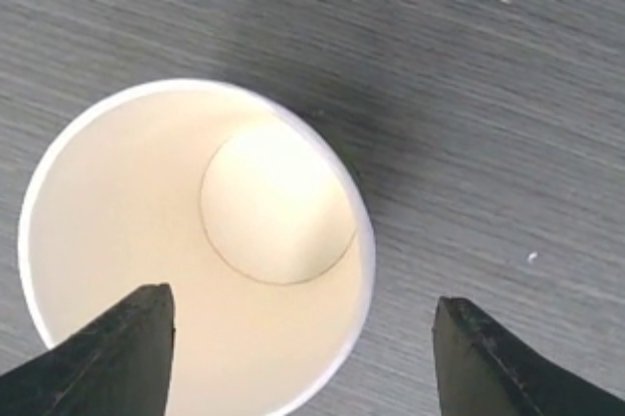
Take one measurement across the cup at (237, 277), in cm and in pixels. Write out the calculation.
Real size ~ 8.8 cm
Opposite edges: (50, 144), (347, 356)
Size in the image = sqrt((347 - 50)**2 + (356 - 144)**2) = 365 px
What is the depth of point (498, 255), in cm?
28.5
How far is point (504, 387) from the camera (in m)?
0.096
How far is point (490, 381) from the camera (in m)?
0.102
